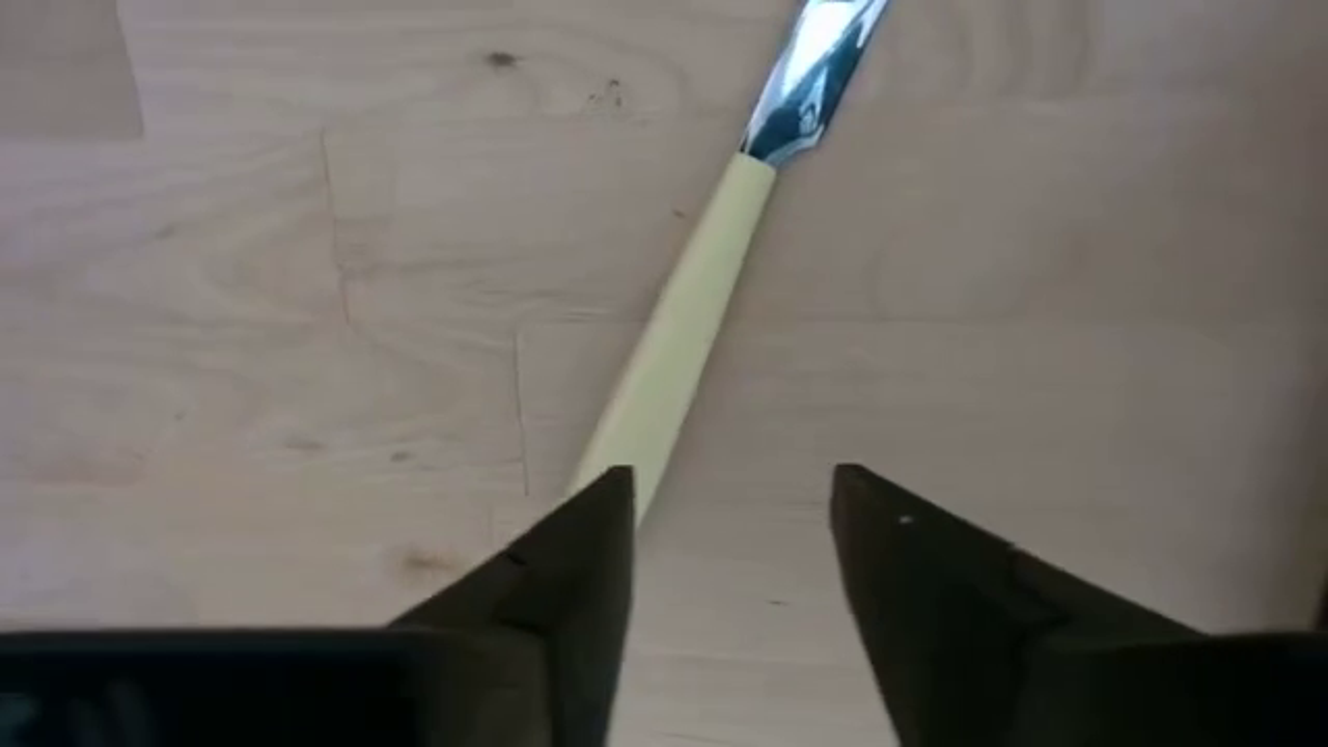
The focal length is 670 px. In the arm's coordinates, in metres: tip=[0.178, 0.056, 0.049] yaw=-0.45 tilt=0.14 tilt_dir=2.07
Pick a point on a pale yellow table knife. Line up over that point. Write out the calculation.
Pale yellow table knife: at (648, 407)
Spot straight below the gripper: (738, 388)
Gap right in the picture ≈ -0.022 m
Gap up in the picture ≈ -0.005 m
Picture right, in the arm's axes = (cos(yaw), sin(yaw)) = (cos(-0.45), sin(-0.45)) = (0.900, -0.435)
Picture up, in the arm's axes = (-sin(yaw), cos(yaw)) = (0.435, 0.900)
Move = gap right × picture right + gap up × picture up = -0.022 × (0.900, -0.435) + (-0.005) × (0.435, 0.900) = (-0.022, 0.005) m
Target = tip + move = (0.178, 0.056) + (-0.022, 0.005) = (0.156, 0.061) m
Length of the move = √((-0.022)² + 0.005²) = 0.023 m
Lined up already (within 0.02 m)? 0.023 ≥ 0.02, so no
